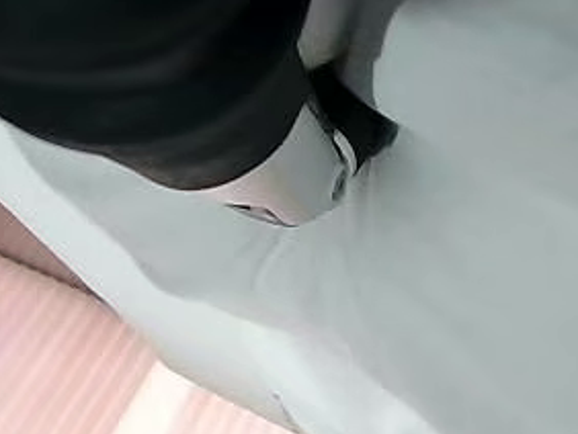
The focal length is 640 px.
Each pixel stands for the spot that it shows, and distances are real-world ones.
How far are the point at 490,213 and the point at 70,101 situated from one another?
8.6cm

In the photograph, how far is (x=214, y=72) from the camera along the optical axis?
0.282ft

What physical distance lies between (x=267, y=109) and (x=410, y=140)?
0.05 m

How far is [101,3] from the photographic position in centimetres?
7.2

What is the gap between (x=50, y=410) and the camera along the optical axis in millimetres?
2085

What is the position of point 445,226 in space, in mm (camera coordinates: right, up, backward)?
(36, -2, -144)

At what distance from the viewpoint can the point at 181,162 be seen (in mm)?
98

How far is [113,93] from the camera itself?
0.278ft

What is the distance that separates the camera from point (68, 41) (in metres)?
0.08

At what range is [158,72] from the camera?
82mm

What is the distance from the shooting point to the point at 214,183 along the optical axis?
10.5 centimetres

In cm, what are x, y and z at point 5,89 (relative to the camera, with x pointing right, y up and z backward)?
(-3.6, 1.7, -8.8)

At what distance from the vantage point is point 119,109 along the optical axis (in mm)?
88

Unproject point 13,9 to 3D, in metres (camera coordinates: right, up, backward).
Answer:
(-0.029, 0.022, -0.073)
